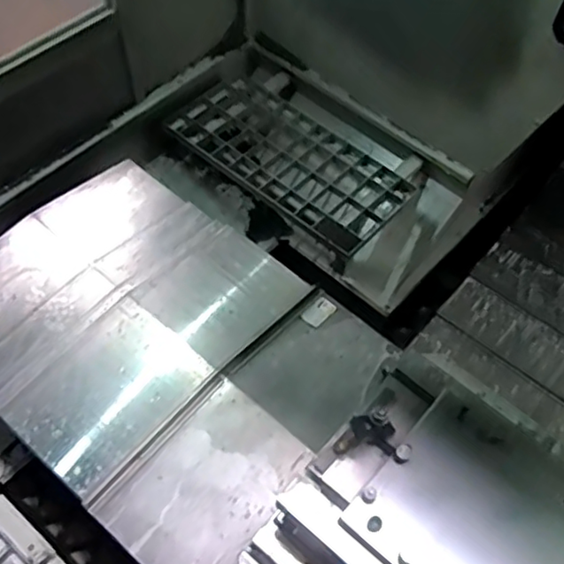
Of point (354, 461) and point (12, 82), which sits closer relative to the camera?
point (354, 461)

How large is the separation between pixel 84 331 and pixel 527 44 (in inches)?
48.52

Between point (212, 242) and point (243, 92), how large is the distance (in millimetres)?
656

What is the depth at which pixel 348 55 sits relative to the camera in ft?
6.530

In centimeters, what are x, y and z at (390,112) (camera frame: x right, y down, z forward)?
(33.2, -51.1, 194.9)

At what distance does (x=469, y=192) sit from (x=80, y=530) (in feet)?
4.714

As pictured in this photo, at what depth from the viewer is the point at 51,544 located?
5.189 feet

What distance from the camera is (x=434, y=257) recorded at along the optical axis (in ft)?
6.549

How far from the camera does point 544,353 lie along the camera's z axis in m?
1.688

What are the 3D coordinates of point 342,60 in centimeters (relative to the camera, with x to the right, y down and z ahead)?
(18.7, -68.0, 199.9)

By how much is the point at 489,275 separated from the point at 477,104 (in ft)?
1.576

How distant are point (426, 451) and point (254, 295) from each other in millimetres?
652

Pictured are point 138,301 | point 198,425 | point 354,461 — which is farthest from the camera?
point 138,301

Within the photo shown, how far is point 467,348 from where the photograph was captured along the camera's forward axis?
172.1 cm

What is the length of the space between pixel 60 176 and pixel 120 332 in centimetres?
57.6

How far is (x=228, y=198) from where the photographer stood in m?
2.058

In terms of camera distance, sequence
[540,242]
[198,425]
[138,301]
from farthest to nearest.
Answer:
[540,242] > [138,301] > [198,425]

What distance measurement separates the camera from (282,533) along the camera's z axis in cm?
109.0

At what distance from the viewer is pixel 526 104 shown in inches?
62.18

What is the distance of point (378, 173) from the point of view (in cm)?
184.9

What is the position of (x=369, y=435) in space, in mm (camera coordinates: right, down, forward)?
(140, 245, 989)

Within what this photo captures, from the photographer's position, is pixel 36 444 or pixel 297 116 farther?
pixel 297 116

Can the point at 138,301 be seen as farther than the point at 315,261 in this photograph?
No
